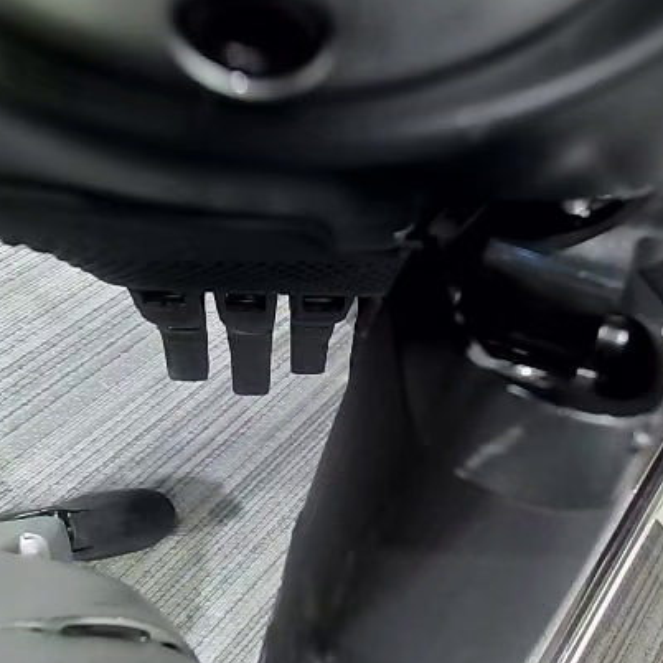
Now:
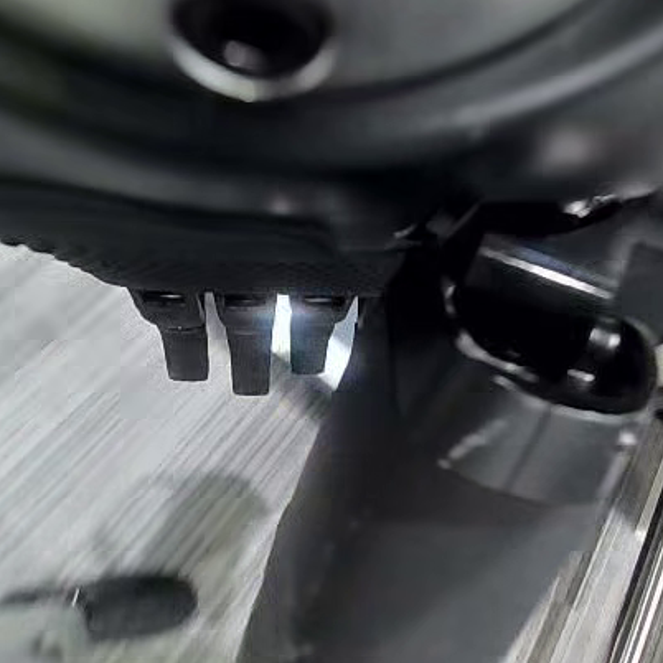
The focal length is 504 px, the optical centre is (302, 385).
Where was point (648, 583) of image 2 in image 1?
[647, 503]
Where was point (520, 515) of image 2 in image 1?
on the gripper
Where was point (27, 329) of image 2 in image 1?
hidden
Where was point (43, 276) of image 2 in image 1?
hidden
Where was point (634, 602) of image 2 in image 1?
[631, 518]
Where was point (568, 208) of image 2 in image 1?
on the gripper
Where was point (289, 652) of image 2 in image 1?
on the gripper
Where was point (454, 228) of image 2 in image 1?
on the gripper
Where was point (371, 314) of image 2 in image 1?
on the gripper
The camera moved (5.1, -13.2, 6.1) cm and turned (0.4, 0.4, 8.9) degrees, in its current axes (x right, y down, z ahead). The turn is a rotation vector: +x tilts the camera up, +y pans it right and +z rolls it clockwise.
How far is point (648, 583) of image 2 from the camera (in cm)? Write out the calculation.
In image 1: (647, 503)
Lens distortion: small
Corrected for the turn = (647, 503) rotated by (-0.4, -0.4, -8.9) degrees = (657, 452)
Shift in y = 452 - 583 = -131 px
Pixels from centre = 452 - 385 = 67 px
Depth = (focal length * move down - pixels from centre * move ahead) / shift = (504 * (-13.2) - 67 * 6.1) / (-131) = (-6652.8 - 408.7) / (-131) = -7061.5 / (-131) = 53.9 cm
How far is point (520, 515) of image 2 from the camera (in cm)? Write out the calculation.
In image 1: it moves with the camera, so can't triangulate
Depth by eye ~ 6.2 cm
